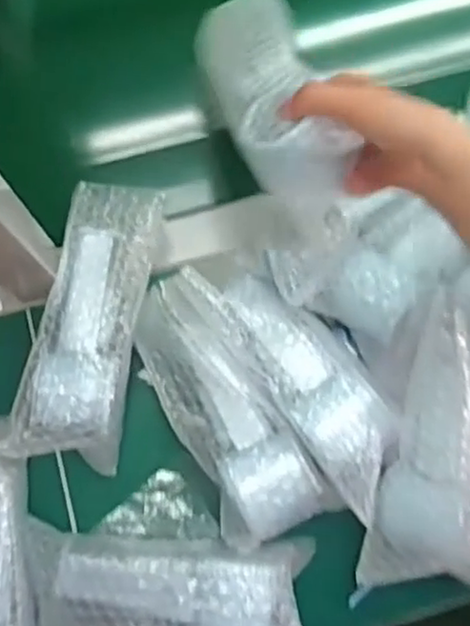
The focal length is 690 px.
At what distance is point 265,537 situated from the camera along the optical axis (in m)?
0.515

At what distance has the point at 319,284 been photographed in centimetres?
53.0

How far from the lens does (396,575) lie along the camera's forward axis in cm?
51.0

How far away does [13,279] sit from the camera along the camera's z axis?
54.1cm

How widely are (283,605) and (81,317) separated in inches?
9.24

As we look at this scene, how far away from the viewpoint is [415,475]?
0.481 m

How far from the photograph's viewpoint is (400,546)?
1.649 ft

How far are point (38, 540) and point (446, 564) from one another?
0.280 m

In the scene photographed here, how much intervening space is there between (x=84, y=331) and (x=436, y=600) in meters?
0.318

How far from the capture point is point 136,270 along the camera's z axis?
50.5 cm

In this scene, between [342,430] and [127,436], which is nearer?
[342,430]

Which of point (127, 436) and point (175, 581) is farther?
point (127, 436)

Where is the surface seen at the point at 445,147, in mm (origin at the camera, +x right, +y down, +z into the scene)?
(111, -89, 365)

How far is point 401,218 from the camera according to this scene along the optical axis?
21.31 inches

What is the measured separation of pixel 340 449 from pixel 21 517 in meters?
0.230

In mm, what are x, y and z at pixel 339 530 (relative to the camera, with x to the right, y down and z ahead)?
(78, 162, 567)

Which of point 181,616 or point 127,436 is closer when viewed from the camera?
point 181,616

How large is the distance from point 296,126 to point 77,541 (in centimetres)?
33.4

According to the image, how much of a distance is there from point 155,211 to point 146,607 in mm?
270

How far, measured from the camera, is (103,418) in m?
0.504

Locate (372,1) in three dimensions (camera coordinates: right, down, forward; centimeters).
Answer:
(23.0, -52.3, 111.1)
